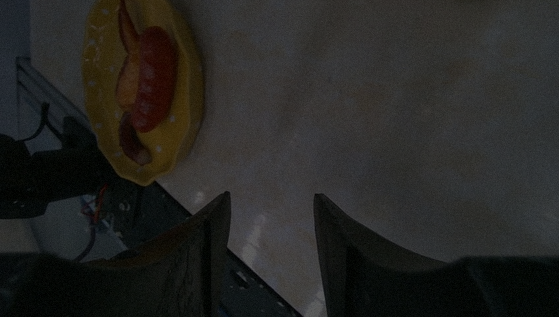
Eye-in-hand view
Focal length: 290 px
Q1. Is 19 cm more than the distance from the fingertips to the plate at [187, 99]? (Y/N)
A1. Y

